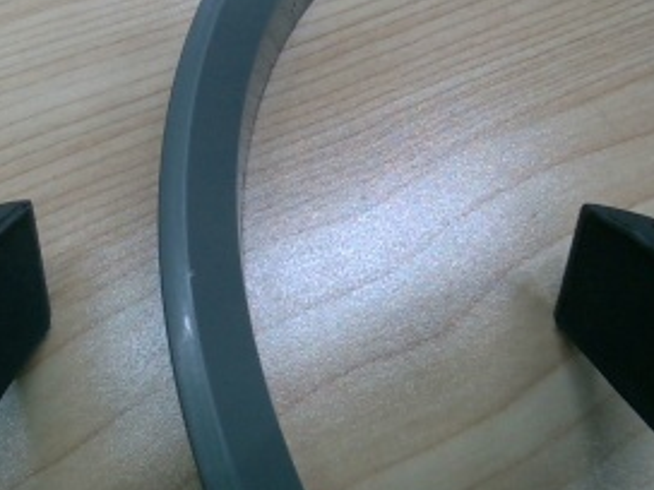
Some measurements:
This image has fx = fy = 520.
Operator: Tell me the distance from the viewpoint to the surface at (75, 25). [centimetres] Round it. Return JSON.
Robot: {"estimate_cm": 12}
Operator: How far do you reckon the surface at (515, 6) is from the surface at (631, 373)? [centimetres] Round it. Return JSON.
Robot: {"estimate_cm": 9}
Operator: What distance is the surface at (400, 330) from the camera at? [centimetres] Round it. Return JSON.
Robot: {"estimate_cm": 10}
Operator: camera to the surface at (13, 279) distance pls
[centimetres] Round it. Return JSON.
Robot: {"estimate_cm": 7}
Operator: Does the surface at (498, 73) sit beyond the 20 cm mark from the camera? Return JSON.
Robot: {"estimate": false}
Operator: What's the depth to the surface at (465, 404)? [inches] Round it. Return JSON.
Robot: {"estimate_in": 4}
